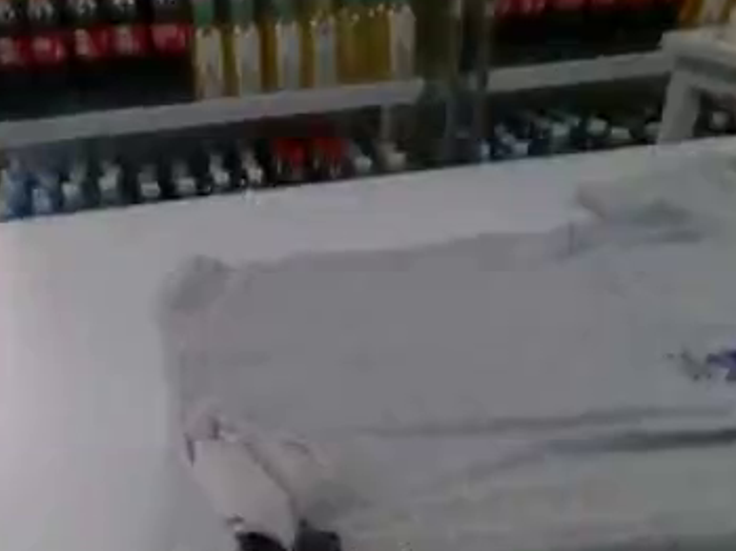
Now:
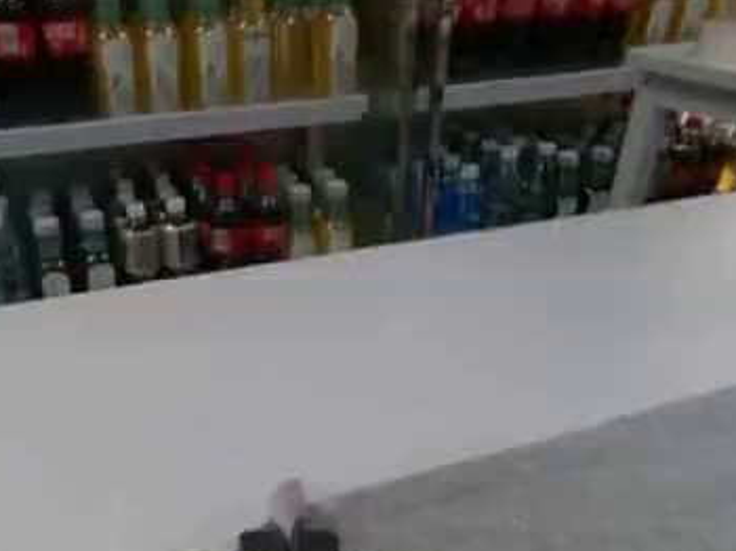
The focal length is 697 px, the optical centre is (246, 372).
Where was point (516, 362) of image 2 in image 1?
[389, 238]
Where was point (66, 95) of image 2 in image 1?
[169, 83]
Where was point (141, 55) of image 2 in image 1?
[230, 48]
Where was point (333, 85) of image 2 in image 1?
[393, 70]
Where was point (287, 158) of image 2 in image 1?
[352, 135]
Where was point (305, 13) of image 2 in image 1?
[369, 10]
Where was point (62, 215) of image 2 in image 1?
[163, 181]
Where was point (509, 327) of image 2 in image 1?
[398, 222]
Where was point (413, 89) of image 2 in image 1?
[462, 73]
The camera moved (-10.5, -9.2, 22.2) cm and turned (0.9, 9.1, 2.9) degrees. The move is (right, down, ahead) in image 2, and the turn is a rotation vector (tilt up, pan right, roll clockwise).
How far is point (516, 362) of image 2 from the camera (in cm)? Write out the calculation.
Match in image 1: (389, 238)
Lens distortion: small
Corrected for the turn = (389, 238) rotated by (-0.9, -9.1, -2.9) degrees = (270, 248)
Parallax in x = 270 - 516 = -246 px
Pixels from centre = 270 - 246 = 24 px
Depth = (focal length * move right - pixels from centre * move ahead) / parallax = (697 * (-10.5) - 24 * 22.2) / (-246) = (-7318.5 - 532.8) / (-246) = -7851.3 / (-246) = 31.9 cm
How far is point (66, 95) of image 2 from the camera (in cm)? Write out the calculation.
Match in image 1: (169, 83)
Lens distortion: small
Corrected for the turn = (169, 83) rotated by (-0.9, -9.1, -2.9) degrees = (40, 94)
Parallax in x = 40 - 66 = -26 px
Pixels from centre = 40 - 246 = -206 px
Depth = (focal length * move right - pixels from centre * move ahead) / parallax = (697 * (-10.5) - (-206) * 22.2) / (-26) = (-7318.5 - (-4573.2)) / (-26) = -2745.3 / (-26) = 105.6 cm
